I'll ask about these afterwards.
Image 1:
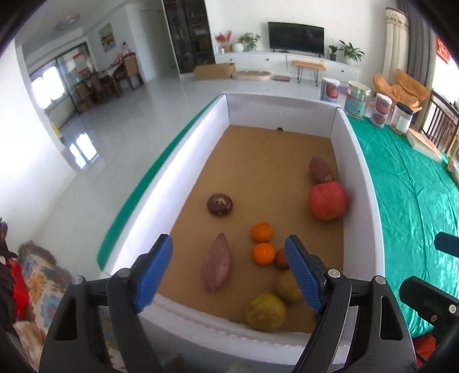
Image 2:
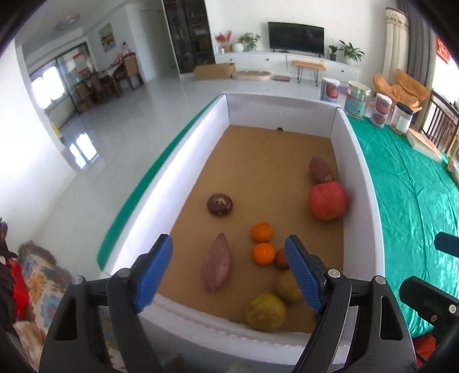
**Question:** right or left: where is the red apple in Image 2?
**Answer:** right

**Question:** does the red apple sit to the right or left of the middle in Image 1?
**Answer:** right

